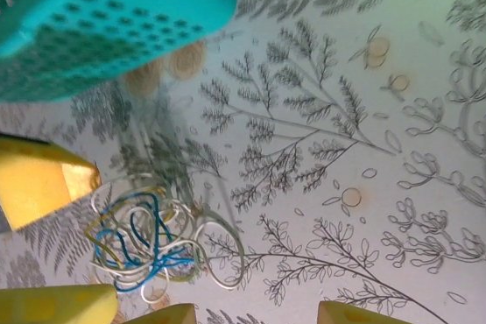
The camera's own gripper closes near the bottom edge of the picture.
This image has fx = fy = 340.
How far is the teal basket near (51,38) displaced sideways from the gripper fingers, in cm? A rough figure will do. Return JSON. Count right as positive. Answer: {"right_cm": -9}
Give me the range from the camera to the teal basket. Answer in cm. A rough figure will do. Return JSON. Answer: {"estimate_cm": 15}
